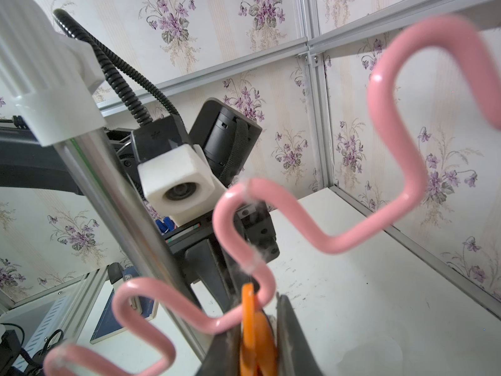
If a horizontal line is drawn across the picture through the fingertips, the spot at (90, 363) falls below it.
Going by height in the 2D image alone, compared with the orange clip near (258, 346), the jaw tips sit higher.
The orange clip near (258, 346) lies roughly 2.6 cm from the fingertips.
